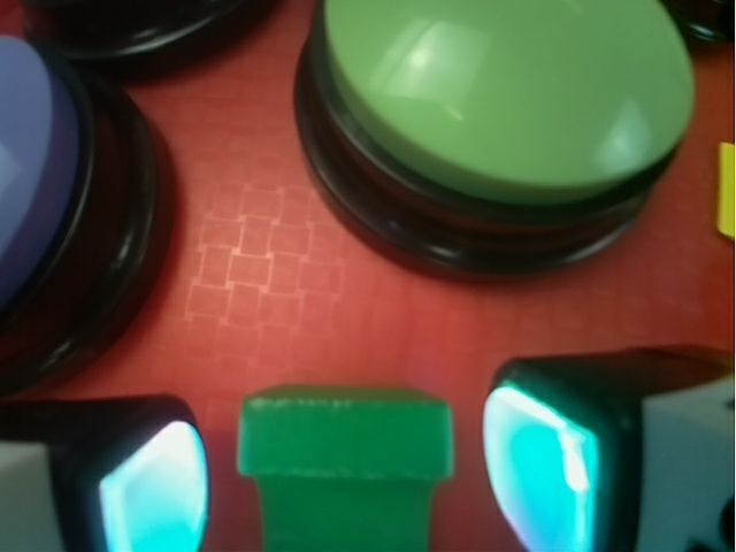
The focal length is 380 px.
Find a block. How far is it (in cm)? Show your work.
Location: (346, 461)
Edge pixels: (238, 469), (453, 469)
Apparent size = 453 - 238 = 215 px
Real size ≈ 2.9 cm
Distance from the camera = focal length × real size / apparent size = 380 × 2.9 / 215 = 5.1 cm
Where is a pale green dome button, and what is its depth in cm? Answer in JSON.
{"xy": [500, 97], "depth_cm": 5.7}
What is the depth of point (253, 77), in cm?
9.8
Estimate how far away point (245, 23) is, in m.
0.102
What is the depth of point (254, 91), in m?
0.097
